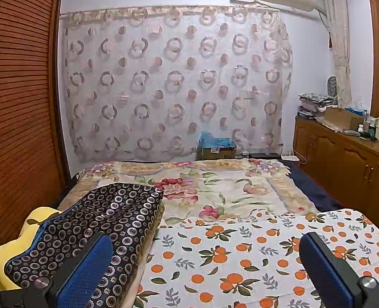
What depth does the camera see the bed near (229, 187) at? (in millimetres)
Around 1164 millimetres.
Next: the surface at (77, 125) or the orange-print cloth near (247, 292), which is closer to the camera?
The orange-print cloth near (247, 292) is nearer the lens.
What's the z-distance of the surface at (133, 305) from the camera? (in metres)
I'd estimate 0.265 metres.
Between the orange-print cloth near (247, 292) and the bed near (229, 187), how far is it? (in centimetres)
It's about 88.5 centimetres.
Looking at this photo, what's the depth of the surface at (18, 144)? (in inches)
Its depth is about 30.5 inches.
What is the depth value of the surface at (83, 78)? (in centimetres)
189.3 centimetres, roughly.
